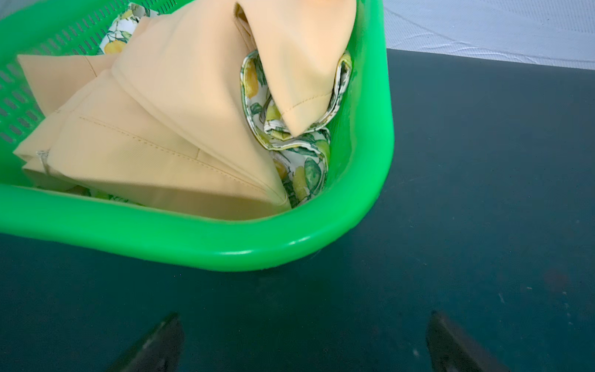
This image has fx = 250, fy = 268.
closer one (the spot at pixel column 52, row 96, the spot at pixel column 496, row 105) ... The spot at pixel column 52, row 96.
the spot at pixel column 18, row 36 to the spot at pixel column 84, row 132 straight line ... 10.3 cm.
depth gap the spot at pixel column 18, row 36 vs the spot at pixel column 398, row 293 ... 2.5 cm.
